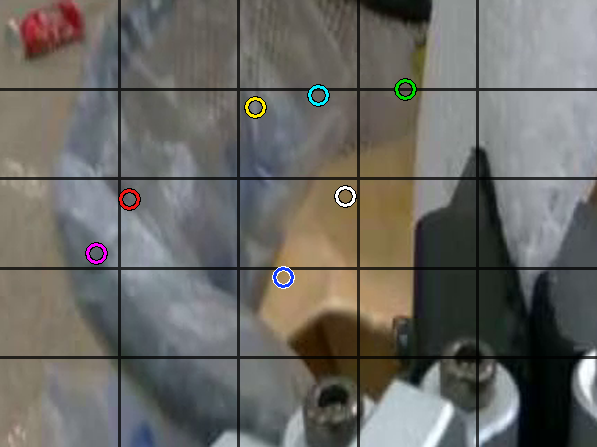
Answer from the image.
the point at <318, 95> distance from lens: 26.6 cm.
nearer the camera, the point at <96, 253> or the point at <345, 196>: The point at <96, 253>.
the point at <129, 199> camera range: 19.3 cm.
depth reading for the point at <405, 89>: 28.4 cm.
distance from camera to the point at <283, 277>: 23.4 cm.
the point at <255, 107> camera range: 24.8 cm.
